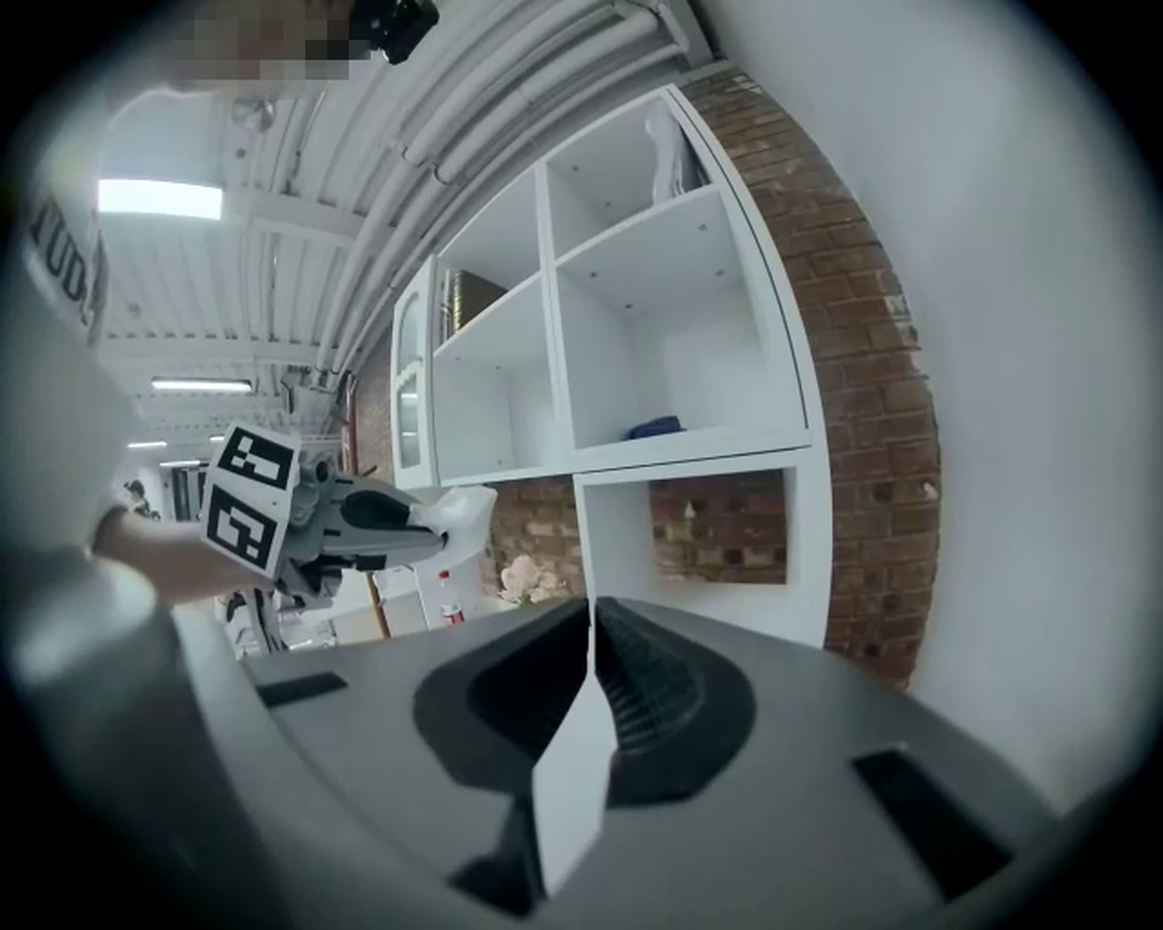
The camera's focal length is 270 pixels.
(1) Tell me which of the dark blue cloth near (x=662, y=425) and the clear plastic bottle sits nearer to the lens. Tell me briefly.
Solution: Going with the dark blue cloth.
